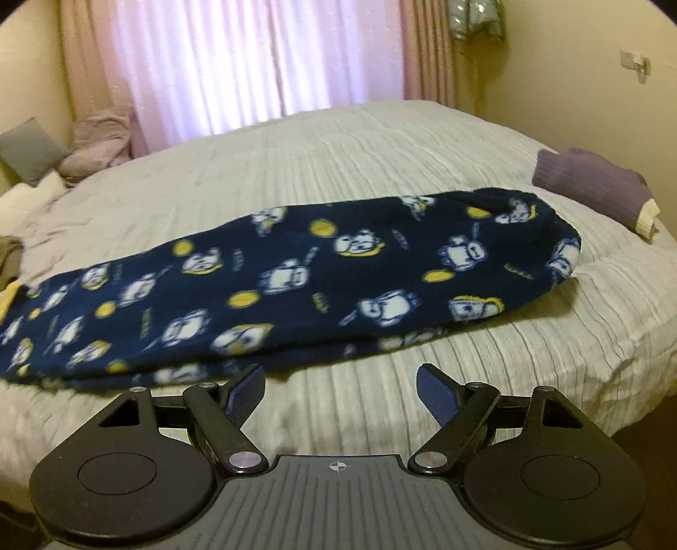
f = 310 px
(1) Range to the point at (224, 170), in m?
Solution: Roughly 0.755 metres.
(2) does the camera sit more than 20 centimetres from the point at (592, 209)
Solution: Yes
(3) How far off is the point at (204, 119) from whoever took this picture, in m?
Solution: 1.540 metres, roughly.
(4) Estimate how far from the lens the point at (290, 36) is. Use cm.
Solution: That's 133.9 centimetres.
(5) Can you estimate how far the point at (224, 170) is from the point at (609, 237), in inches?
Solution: approx 33.8 inches
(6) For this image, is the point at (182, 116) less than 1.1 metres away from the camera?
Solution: No
